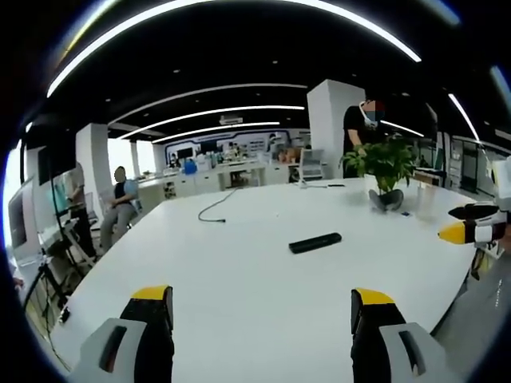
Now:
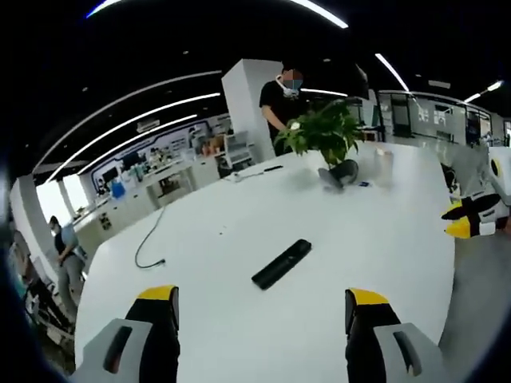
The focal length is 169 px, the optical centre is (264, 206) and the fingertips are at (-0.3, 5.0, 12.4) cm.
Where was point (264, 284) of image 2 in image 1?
[297, 250]
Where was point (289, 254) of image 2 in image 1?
[323, 239]
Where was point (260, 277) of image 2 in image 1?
[296, 245]
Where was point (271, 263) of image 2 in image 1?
[308, 240]
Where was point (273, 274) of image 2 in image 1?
[306, 246]
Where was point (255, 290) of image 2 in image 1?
[288, 252]
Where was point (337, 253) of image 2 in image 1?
[360, 249]
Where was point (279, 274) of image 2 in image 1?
[311, 247]
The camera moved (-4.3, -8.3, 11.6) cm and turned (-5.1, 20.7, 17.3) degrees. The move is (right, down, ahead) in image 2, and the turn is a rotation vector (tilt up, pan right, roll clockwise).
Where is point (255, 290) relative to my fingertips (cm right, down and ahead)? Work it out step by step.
Match in image 1: (288, 252)
Lens distortion: too large to triangulate
Depth by eye ~ 29.8 cm
Right of the camera ~ -1.7 cm
Down from the camera ~ 16.2 cm
Offset = (right, down, depth) - fingertips = (-1.7, 16.2, 29.8) - (-0.3, 5.0, 12.4) = (-1.4, 11.2, 17.4) cm
Between the fingers? no
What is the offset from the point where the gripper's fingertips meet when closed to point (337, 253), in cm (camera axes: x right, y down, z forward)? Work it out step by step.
Match in image 1: (360, 249)
Lens distortion: too large to triangulate
Depth by eye ~ 32.9 cm
Right of the camera ~ 15.6 cm
Down from the camera ~ 10.1 cm
Offset = (right, down, depth) - fingertips = (15.6, 10.1, 32.9) - (-0.3, 5.0, 12.4) = (15.9, 5.1, 20.5) cm
Between the fingers? no
